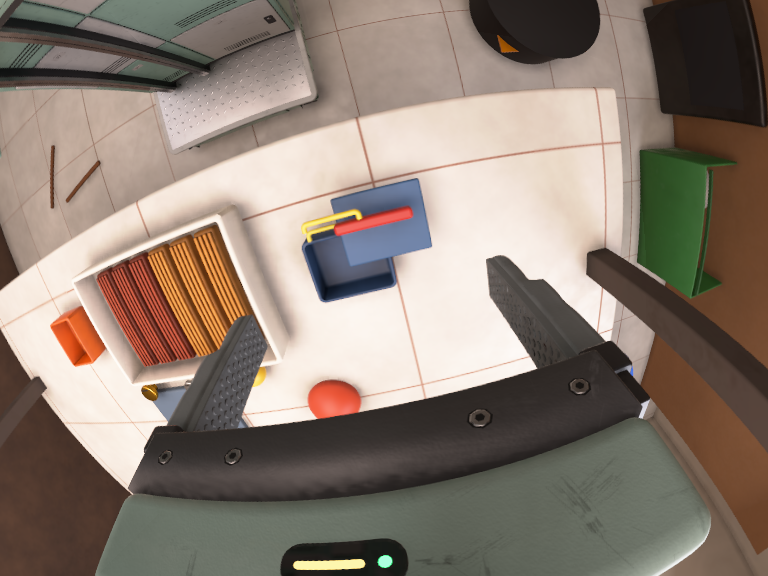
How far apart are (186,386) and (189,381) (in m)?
0.01

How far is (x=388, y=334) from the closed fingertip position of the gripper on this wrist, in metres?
0.44

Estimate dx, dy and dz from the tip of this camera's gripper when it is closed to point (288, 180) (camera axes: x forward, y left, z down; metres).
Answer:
(0.310, 0.135, -0.167)

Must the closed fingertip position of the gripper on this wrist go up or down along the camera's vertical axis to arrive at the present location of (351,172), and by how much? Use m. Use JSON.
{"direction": "up", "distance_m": 0.176}

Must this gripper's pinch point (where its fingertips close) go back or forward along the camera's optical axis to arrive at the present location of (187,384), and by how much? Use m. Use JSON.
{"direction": "forward", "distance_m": 0.423}

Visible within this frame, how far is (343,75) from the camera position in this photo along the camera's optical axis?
1.03 meters

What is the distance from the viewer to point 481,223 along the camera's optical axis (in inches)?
19.95

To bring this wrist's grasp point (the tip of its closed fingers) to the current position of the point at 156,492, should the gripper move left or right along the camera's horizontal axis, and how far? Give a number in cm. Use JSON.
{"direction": "left", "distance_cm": 4.3}

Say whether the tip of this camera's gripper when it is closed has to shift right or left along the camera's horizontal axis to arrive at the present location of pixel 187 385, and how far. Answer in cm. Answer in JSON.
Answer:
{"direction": "left", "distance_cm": 38.9}

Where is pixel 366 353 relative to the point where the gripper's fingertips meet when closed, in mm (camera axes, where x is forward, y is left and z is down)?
(453, 26, 112)

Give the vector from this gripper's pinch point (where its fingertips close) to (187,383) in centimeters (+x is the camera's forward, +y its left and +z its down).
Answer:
(42.2, 38.9, 18.4)

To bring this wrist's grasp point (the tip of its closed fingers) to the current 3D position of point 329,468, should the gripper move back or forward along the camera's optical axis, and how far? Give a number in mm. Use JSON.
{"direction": "back", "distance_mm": 99}

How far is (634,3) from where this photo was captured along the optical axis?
829 mm

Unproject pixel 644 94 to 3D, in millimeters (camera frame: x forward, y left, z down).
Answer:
(1040, -1221, -907)

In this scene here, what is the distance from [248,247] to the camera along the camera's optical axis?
485mm

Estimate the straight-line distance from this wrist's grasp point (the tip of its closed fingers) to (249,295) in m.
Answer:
0.37

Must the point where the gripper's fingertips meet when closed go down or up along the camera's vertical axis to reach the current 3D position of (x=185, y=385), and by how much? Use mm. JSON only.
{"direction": "down", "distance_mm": 189}

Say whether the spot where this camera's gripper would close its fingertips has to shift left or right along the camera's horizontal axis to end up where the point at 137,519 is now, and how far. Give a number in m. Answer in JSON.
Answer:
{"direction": "left", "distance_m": 0.044}
